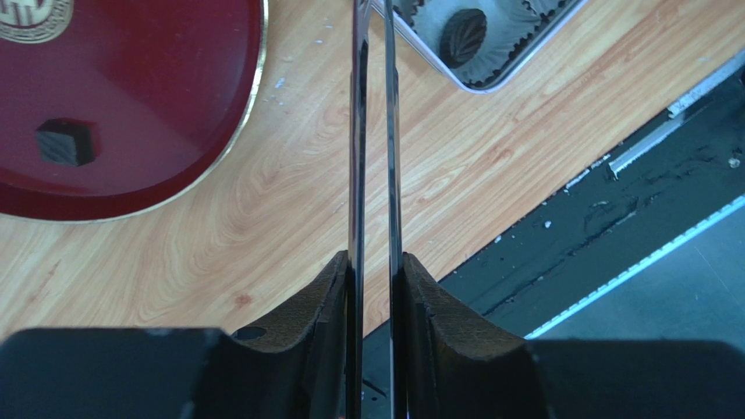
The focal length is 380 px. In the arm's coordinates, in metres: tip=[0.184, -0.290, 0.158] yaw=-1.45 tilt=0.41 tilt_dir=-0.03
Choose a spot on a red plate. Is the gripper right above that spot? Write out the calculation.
Red plate: at (141, 71)
Where the gripper would land: (364, 148)
Gap right in the image: about -0.146 m
Gap up in the image: about 0.055 m
Image right, in the arm's axes = (cos(yaw), sin(yaw)) = (cos(-1.45), sin(-1.45)) = (0.121, -0.993)
Image up, in the arm's axes = (-sin(yaw), cos(yaw)) = (0.993, 0.121)
Move = gap right * image right + gap up * image up = -0.146 * (0.121, -0.993) + 0.055 * (0.993, 0.121) = (0.037, 0.152) m
Target = tip + move = (0.184, -0.290) + (0.037, 0.152) = (0.221, -0.138) m
Length of the move = sqrt(0.037^2 + 0.152^2) = 0.156 m
Lined up (within 0.02 m)? 0.156 >= 0.02, so no
